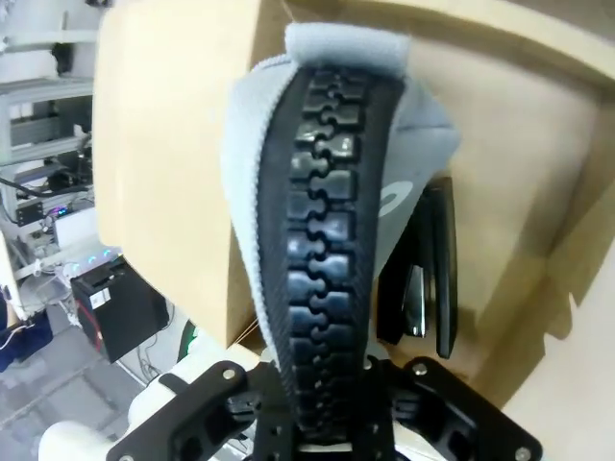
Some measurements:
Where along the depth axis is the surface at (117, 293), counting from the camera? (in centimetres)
165.4 centimetres
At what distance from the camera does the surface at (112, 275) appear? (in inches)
67.1 inches
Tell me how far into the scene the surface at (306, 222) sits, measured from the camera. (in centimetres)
6.8 centimetres
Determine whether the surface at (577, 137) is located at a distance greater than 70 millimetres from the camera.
yes
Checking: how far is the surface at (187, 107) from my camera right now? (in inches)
7.5 inches
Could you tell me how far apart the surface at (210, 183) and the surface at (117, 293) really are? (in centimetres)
178.1 centimetres
